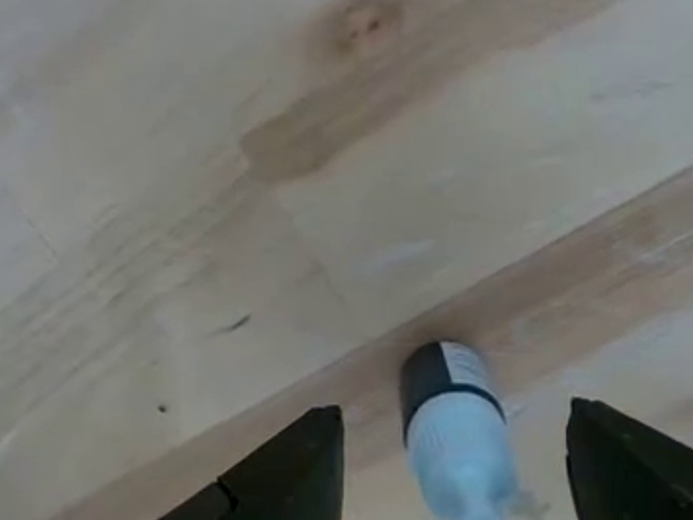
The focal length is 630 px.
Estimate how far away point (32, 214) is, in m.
0.12
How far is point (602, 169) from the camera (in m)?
0.12
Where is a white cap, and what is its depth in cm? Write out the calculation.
Pixel: (457, 436)
Endpoints: (417, 477), (512, 458)
Size in pixels = √((512 - 417)² + (477 - 458)²) = 97 px
True size ≈ 1.6 cm
Depth = focal length × true size / size in pixels = 630 × 1.6 / 97 = 10.4 cm
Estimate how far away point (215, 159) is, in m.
0.12
